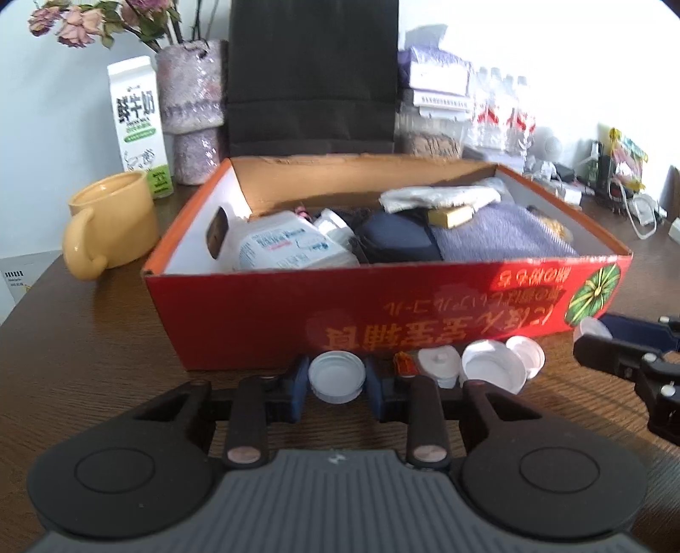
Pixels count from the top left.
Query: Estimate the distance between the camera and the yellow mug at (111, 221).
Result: Around 0.240 m
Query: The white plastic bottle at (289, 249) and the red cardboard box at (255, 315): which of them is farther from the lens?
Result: The white plastic bottle
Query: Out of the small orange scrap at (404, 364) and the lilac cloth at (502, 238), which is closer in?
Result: The small orange scrap
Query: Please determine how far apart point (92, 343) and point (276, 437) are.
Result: Around 0.164 m
